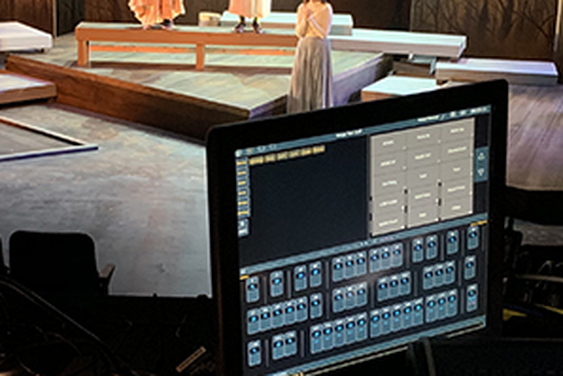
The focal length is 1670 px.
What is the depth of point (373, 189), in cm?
182.5
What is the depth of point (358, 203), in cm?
182.0
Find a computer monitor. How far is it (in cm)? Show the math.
Pixel: (352, 233)
Endpoints: (216, 361), (507, 93)
Span in pixels = √((507 - 216)² + (361 - 93)²) = 396 px
Actual span ≈ 43.3 cm
Depth = focal length · actual span / span in pixels = 1670 · 43.3 / 396 = 182.6 cm
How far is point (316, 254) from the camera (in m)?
1.81
